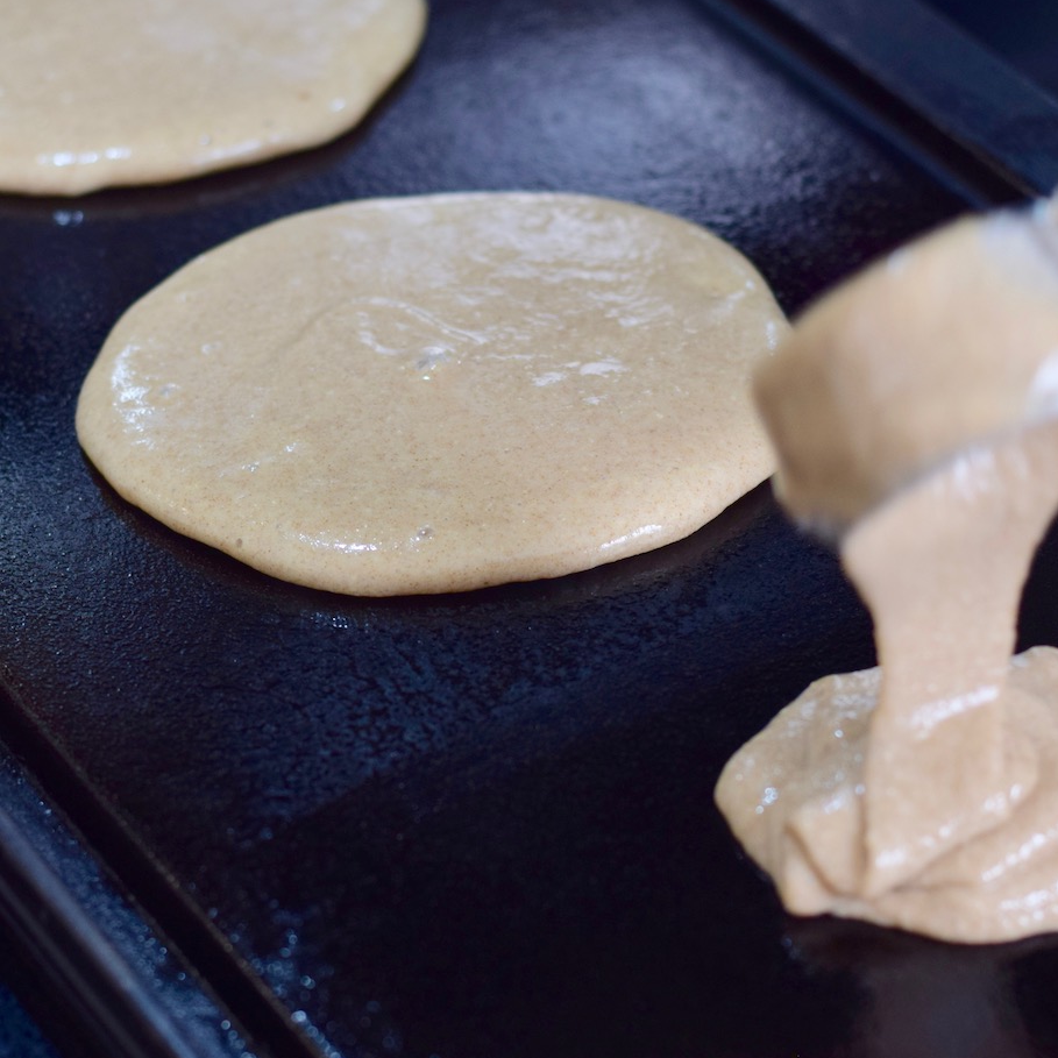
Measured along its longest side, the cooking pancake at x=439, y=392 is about 120 millimeters.
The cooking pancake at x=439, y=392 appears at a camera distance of 460 millimeters.
